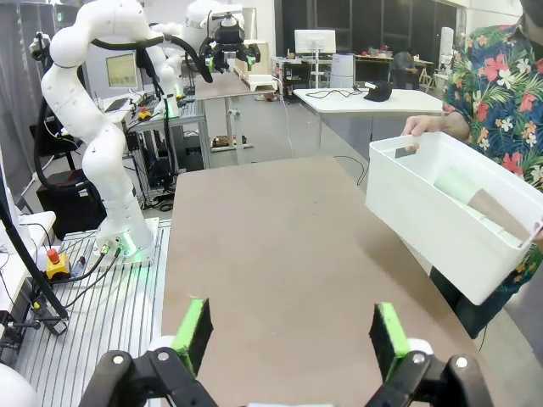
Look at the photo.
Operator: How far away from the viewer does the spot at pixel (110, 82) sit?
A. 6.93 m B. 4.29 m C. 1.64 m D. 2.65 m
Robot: D
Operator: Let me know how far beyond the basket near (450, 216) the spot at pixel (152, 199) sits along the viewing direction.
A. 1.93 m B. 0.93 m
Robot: A
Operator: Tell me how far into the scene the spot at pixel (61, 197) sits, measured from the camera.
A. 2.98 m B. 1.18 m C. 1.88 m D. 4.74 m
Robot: C
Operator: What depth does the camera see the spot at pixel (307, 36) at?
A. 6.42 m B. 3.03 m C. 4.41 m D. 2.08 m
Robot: C
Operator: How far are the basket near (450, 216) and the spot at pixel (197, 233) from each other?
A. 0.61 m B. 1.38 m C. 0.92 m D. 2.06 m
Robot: A
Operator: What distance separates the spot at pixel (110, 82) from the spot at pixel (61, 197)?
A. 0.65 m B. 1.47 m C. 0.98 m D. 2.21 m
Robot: B
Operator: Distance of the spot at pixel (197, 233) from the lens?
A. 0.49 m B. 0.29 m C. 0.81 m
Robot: C
